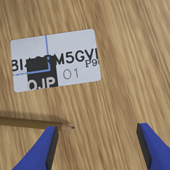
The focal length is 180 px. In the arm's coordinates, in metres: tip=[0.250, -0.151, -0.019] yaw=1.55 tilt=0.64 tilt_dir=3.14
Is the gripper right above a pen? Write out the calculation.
Pen: at (24, 123)
Spot straight below the gripper: (98, 120)
Offset right in the picture ≈ -0.067 m
Offset up in the picture ≈ 0.001 m
Picture right, in the arm's axes = (cos(yaw), sin(yaw)) = (cos(1.55), sin(1.55)) = (0.021, 1.000)
Picture up, in the arm's axes = (-sin(yaw), cos(yaw)) = (-1.000, 0.021)
Move = offset right × picture right + offset up × picture up = -0.067 × (0.021, 1.000) + 0.001 × (-1.000, 0.021) = (-0.002, -0.067) m
New position = tip + move = (0.250, -0.151) + (-0.002, -0.067) = (0.248, -0.218) m
Distance to move = √((-0.002)² + (-0.067)²) = 0.067 m
Lined up (within 0.02 m)? 0.067 ≥ 0.02, so no
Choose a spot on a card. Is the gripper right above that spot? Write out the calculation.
Card: at (54, 60)
Spot straight below the gripper: (98, 120)
Offset right in the picture ≈ -0.041 m
Offset up in the picture ≈ 0.060 m
Picture right, in the arm's axes = (cos(yaw), sin(yaw)) = (cos(1.55), sin(1.55)) = (0.021, 1.000)
Picture up, in the arm's axes = (-sin(yaw), cos(yaw)) = (-1.000, 0.021)
Move = offset right × picture right + offset up × picture up = -0.041 × (0.021, 1.000) + 0.060 × (-1.000, 0.021) = (-0.061, -0.040) m
New position = tip + move = (0.250, -0.151) + (-0.061, -0.040) = (0.189, -0.191) m
Distance to move = √((-0.061)² + (-0.040)²) = 0.073 m
Lined up (within 0.02 m)? 0.073 ≥ 0.02, so no
